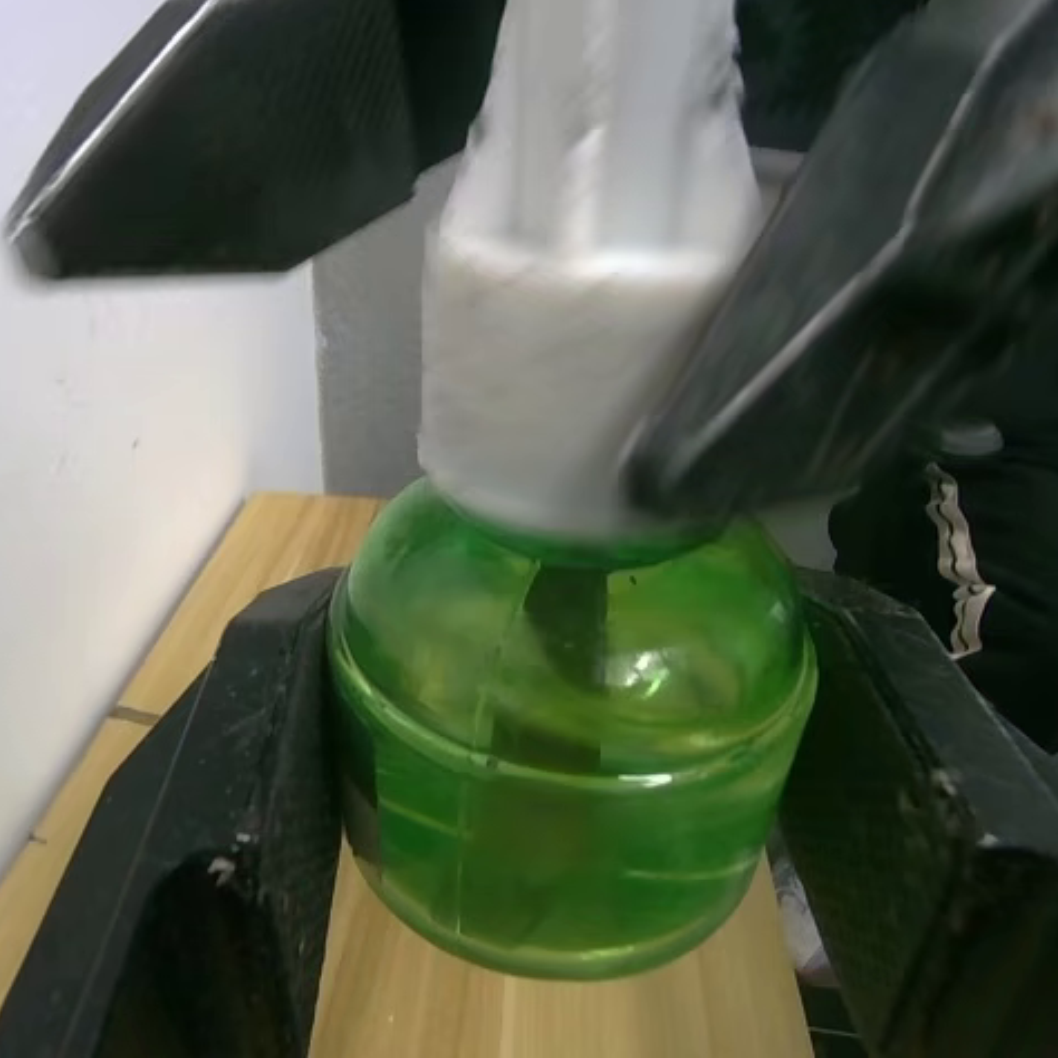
Q: I'd like to know the width of the green bottle at (572, 722). Give it in cm.
A: About 3.6 cm
